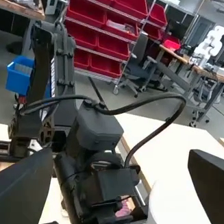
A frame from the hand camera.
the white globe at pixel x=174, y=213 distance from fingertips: 8 cm
